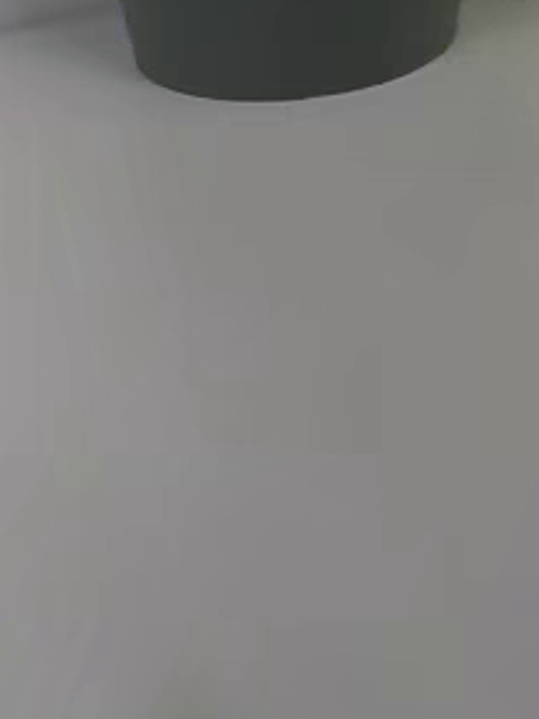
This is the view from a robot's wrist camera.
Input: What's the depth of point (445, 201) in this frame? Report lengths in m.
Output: Roughly 0.389 m from the viewpoint.
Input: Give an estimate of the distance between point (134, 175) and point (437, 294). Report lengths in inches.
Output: Best guess: 6.0 in.
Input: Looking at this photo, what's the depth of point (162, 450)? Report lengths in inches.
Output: I'd say 11.1 in.
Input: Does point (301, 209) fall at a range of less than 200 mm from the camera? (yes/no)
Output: no
